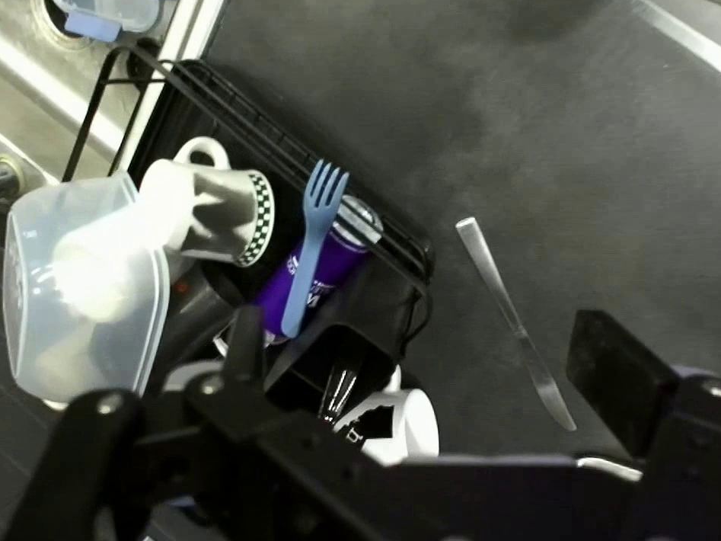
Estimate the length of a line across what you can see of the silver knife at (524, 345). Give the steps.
Real span: about 22.0 cm
Opposite edges: (463, 220), (566, 429)
Span in the image = sqrt((566 - 463)^2 + (429 - 220)^2) = 233 px
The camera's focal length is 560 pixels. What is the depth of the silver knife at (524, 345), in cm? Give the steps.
Depth = focal length * real span / span in the image = 560 * 22.0 / 233 = 52.9 cm
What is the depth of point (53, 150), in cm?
71.5
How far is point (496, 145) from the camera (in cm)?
44.6
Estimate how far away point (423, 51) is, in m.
0.441
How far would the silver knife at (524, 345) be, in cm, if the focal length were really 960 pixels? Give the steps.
Depth = focal length * real span / span in the image = 960 * 22.0 / 233 = 90.6 cm
